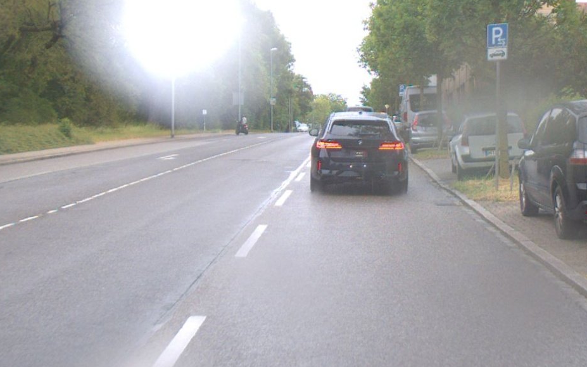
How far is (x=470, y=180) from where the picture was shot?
69.8 ft

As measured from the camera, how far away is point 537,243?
12121 mm

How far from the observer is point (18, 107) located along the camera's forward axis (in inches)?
2591

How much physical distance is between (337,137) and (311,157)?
57cm

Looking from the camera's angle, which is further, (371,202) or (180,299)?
(371,202)

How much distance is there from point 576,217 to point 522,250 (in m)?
0.78

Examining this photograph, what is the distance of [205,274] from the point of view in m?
9.75

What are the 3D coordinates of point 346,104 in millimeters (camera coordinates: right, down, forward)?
(965, -1373, 18655)

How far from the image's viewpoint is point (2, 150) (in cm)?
3845

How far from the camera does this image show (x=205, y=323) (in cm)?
758

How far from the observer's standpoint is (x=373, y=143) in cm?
1870

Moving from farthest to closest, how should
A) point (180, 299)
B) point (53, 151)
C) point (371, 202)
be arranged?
point (53, 151)
point (371, 202)
point (180, 299)

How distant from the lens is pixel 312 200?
18296 mm

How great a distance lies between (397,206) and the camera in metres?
16.8

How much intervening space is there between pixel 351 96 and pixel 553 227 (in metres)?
6.04

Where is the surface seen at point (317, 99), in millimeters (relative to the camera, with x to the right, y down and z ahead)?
(442, -1471, 18761)

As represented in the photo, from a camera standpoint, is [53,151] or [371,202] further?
[53,151]

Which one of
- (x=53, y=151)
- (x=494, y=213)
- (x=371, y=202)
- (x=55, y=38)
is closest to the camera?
(x=494, y=213)

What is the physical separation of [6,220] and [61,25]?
168ft

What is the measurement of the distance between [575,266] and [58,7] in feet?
177

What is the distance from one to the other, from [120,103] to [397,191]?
48627 mm

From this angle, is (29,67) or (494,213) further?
(29,67)

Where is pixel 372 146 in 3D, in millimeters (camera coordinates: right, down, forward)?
(1432, -653, 18643)
